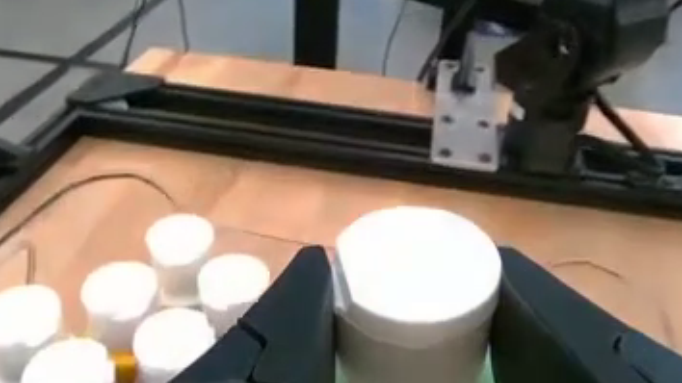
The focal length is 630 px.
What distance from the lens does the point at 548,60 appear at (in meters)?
0.414

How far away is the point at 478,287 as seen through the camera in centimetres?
9.0

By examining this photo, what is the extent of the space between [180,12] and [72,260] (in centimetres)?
277.9

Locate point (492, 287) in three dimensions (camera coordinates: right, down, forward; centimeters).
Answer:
(2.2, 1.4, 9.1)

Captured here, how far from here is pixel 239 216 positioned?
1.417 feet

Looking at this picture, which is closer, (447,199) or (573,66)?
(573,66)

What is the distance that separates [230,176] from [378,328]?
394 millimetres

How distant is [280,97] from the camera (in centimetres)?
57.0

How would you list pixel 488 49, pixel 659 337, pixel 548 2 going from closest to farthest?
pixel 659 337 < pixel 548 2 < pixel 488 49

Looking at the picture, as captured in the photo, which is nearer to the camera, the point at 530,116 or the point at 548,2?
the point at 548,2

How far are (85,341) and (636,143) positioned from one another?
434mm

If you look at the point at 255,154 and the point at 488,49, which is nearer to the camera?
the point at 255,154

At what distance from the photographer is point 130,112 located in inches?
20.00

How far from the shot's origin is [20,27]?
2.718 metres

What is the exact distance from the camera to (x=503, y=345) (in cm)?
8.9

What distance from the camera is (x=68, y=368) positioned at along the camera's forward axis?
0.201 meters

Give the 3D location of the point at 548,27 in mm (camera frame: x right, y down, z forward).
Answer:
(137, -109, 405)

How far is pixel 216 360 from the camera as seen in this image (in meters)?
0.068

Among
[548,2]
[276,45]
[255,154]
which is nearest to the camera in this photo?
[548,2]

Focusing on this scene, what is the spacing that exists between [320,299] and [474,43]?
1.657ft

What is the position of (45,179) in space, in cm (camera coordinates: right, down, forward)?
(-21.2, -0.9, 45.2)

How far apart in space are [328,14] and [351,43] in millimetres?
1677

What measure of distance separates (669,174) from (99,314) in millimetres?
442
